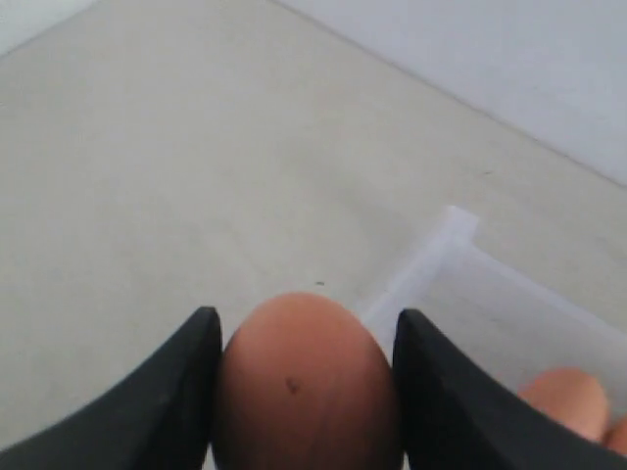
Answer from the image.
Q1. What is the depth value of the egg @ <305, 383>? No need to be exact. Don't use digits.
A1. Nine centimetres

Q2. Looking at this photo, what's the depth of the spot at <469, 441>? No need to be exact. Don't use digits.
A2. Seven centimetres

